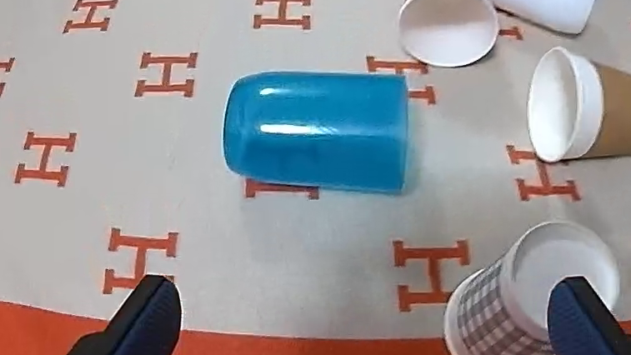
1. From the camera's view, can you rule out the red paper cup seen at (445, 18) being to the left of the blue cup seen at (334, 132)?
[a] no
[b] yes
b
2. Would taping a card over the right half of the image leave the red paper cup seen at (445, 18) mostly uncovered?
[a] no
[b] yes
a
